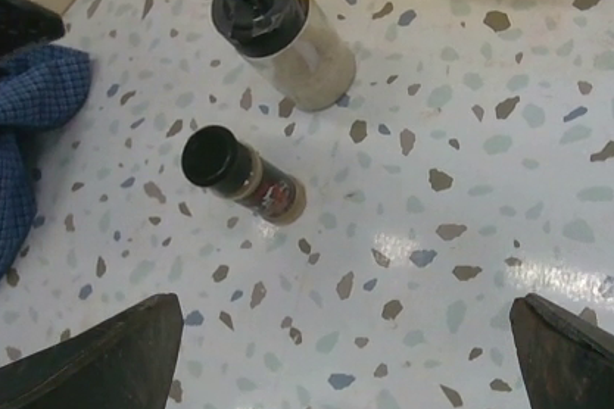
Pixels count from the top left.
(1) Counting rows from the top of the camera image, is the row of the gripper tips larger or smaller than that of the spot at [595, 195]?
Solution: Larger.
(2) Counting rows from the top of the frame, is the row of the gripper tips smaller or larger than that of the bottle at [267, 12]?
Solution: Larger.
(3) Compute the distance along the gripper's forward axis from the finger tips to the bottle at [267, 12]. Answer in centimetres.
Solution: 25.8cm.
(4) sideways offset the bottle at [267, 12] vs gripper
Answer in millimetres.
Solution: Left: 50mm.
